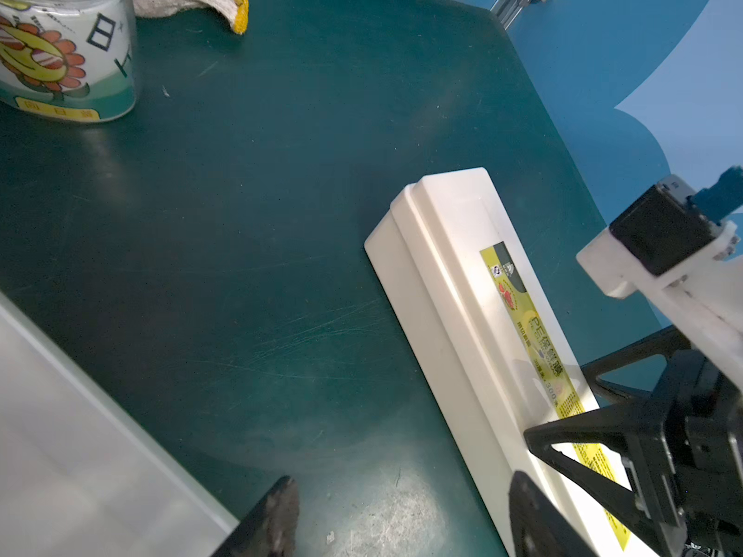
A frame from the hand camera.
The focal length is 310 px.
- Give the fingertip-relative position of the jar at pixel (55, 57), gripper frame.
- Left: 16.3 cm / up: 11.7 cm / forward: 11.7 cm.
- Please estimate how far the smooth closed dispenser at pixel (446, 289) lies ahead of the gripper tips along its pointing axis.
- 13.2 cm.
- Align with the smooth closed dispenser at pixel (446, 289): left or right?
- Right.
